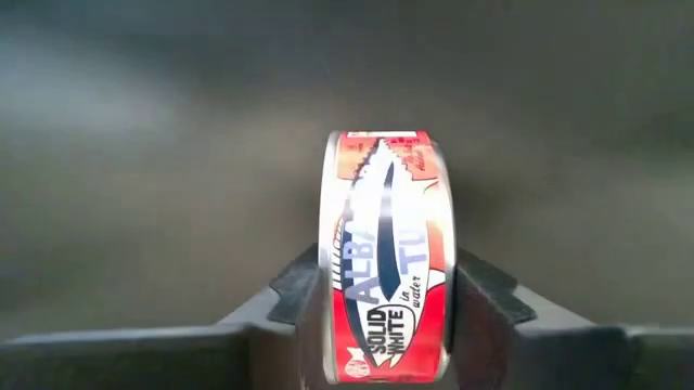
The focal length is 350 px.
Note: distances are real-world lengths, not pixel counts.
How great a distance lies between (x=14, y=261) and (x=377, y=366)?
27.4 centimetres

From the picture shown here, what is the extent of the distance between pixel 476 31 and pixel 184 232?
0.201 metres

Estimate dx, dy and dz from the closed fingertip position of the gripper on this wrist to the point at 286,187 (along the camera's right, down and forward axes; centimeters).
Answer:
(-4.8, -2.3, 9.4)

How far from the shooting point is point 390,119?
7.52 inches

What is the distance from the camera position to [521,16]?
17.7cm

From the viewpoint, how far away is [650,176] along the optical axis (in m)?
0.177

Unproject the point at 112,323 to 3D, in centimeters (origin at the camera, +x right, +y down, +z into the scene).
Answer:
(-15.8, 8.4, 23.1)

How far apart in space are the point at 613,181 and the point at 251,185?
195 mm

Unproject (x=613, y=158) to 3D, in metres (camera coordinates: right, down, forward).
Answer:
(0.133, -0.019, 0.179)

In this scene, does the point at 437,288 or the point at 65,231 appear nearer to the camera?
the point at 437,288

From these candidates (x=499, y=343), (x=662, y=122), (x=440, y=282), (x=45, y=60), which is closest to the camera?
(x=499, y=343)

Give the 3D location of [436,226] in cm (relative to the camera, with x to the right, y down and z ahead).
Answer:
(2.1, 0.8, 8.7)

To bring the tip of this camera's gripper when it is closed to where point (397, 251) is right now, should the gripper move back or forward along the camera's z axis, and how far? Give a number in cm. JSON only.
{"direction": "back", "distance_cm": 2.3}

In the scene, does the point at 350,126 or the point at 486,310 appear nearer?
the point at 486,310

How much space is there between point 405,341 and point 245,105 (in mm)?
161

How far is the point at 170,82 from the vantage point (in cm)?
20.5

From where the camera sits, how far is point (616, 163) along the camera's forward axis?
179 millimetres

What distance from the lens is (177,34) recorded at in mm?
201

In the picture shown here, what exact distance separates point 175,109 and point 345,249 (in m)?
0.171

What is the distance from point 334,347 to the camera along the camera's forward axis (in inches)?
3.51

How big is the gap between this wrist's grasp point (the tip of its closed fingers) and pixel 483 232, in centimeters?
10.3

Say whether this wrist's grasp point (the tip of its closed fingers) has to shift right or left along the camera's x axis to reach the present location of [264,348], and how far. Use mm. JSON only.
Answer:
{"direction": "left", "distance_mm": 21}

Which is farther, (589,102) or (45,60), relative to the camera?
(45,60)

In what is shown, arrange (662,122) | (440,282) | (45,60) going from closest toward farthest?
1. (440,282)
2. (662,122)
3. (45,60)

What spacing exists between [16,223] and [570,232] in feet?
1.118

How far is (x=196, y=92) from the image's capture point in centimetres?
20.4

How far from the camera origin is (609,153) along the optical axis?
17.9 centimetres
